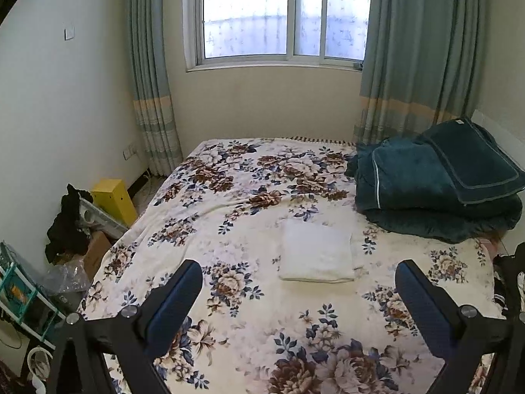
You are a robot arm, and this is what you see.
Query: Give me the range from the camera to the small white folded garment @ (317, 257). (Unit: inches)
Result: 32.3 in
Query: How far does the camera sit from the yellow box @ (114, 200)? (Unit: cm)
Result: 132.6 cm
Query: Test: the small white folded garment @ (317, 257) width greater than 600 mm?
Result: no
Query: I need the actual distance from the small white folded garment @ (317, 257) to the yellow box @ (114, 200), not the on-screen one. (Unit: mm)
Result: 1486 mm
